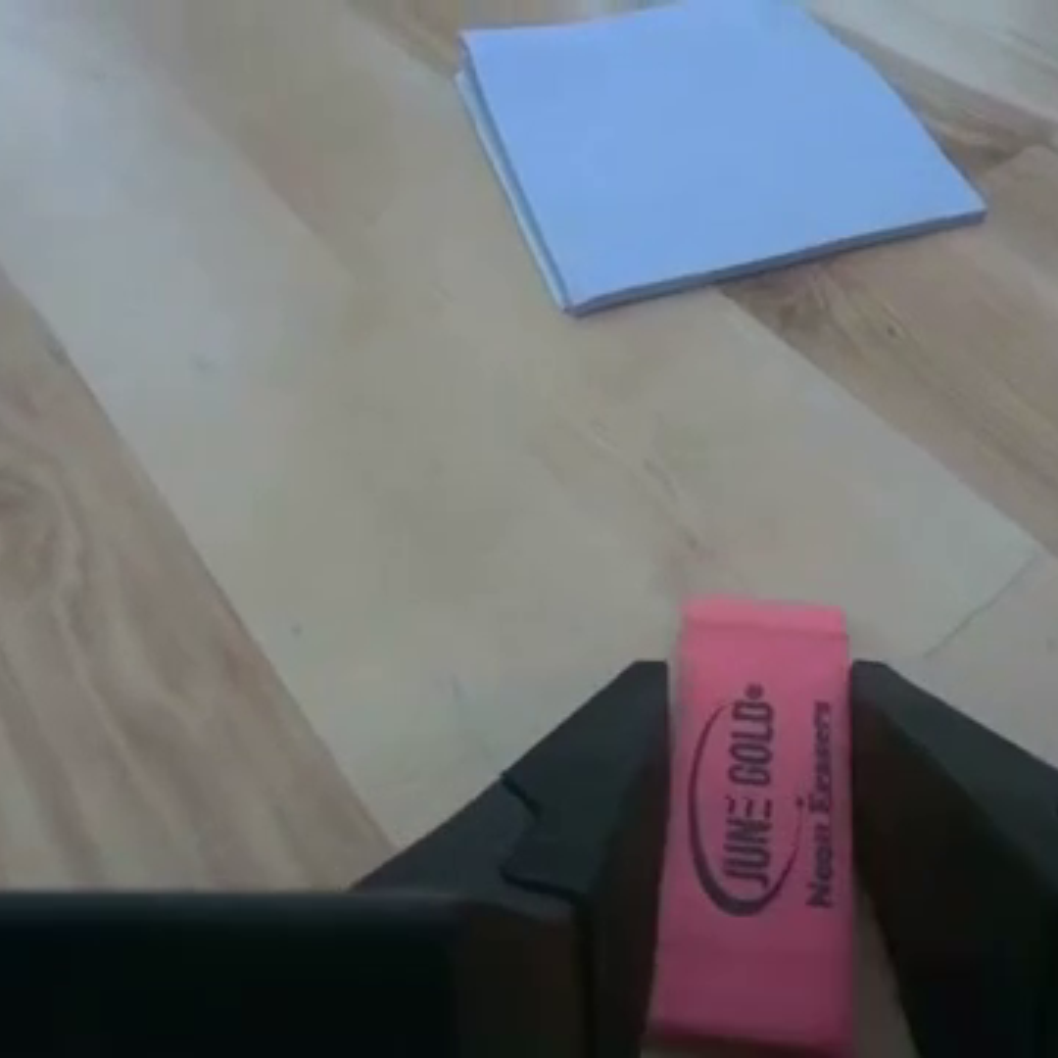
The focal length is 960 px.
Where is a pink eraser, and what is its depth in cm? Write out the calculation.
Position in the image: (753, 985)
Opposite edges: (672, 819), (851, 832)
Size in the image = √((851 − 672)² + (832 − 819)²) = 179 px
Real size ≈ 1.7 cm
Distance from the camera = focal length × real size / size in the image = 960 × 1.7 / 179 = 9.1 cm
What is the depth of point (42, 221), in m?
0.153
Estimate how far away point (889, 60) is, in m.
0.186
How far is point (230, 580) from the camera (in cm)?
11.6
